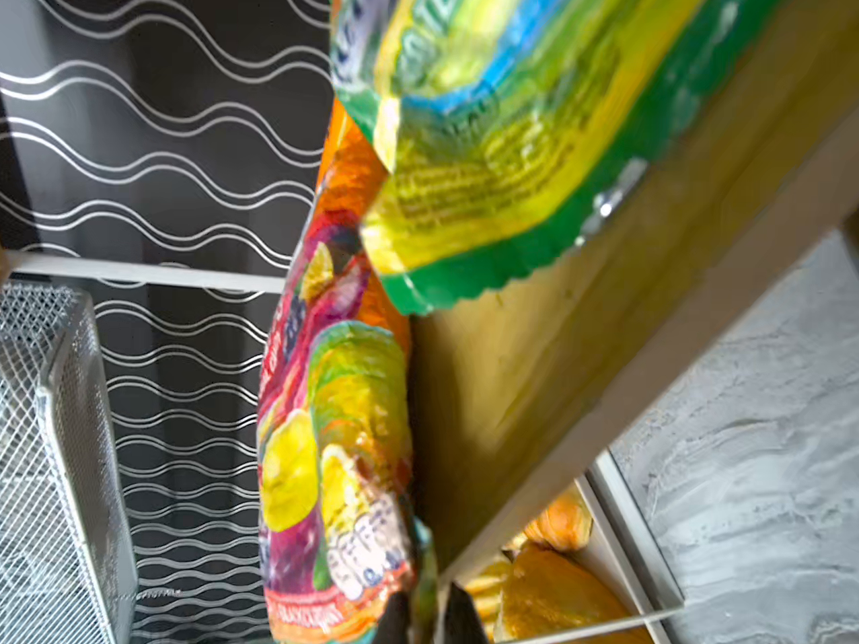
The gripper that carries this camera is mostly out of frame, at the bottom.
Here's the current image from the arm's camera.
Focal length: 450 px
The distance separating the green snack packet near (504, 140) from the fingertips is 9 centimeters.
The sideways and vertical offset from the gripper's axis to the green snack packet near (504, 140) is 1 centimeter right and 8 centimeters up.
